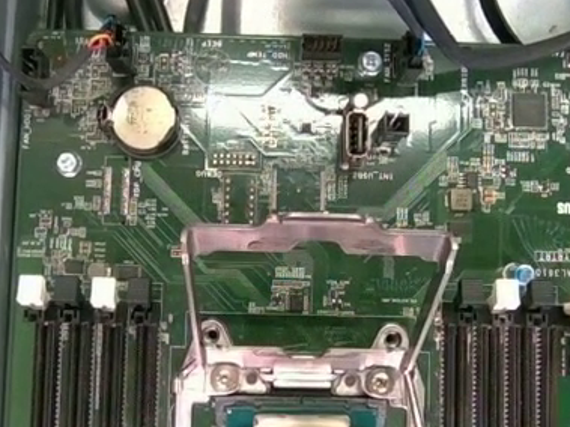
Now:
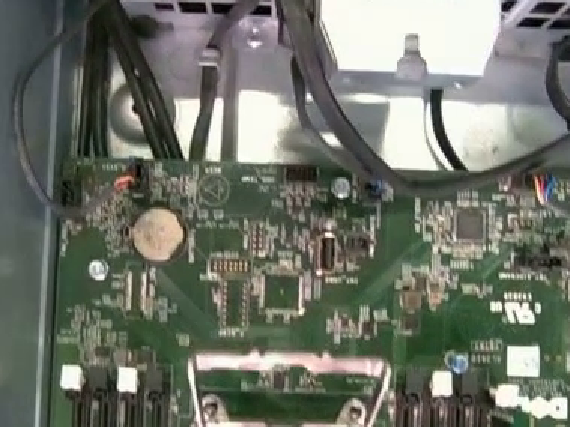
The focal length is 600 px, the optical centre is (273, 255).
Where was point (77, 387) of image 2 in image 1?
[39, 302]
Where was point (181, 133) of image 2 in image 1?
[172, 10]
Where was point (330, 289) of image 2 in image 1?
[358, 186]
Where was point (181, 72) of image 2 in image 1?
out of view
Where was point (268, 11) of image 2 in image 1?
out of view
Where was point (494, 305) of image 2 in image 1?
[561, 207]
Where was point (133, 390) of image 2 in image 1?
[111, 305]
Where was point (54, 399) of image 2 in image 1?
[13, 327]
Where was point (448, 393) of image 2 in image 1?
[515, 305]
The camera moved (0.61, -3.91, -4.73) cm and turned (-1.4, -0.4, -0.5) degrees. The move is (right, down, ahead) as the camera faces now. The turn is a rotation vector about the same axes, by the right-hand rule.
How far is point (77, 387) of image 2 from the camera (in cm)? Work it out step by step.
Same point in image 1: (39, 302)
Lens distortion: small
With the camera's turn undone = (39, 302) rotated by (1.4, 0.4, 0.5) degrees = (44, 285)
Shift in y = 285 - 387 = -102 px
Pixels from centre = 285 - 255 = 30 px
Depth = (focal length * move down - pixels from centre * move ahead) / shift = (600 * (-3.91) - 30 * (-4.73)) / (-102) = (-2346 - (-141.9)) / (-102) = -2204.1 / (-102) = 21.6 cm
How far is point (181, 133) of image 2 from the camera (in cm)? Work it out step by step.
Same point in image 1: (172, 10)
Lens distortion: small
With the camera's turn undone = (172, 10) rotated by (1.4, 0.4, 0.5) degrees = (178, -8)
Shift in y = -8 - 133 = -141 px
Pixels from centre = -8 - 255 = -263 px
Depth = (focal length * move down - pixels from centre * move ahead) / shift = (600 * (-3.91) - (-263) * (-4.73)) / (-141) = (-2346 - 1243.99) / (-141) = -3589.99 / (-141) = 25.5 cm
